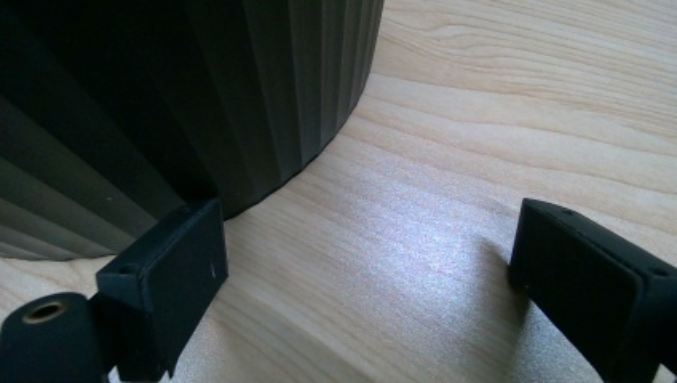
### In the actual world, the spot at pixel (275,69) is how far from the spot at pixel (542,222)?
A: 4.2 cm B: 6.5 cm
B

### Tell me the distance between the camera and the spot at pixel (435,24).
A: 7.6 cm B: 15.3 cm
B

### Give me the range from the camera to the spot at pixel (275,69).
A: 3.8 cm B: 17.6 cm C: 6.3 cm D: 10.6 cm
C

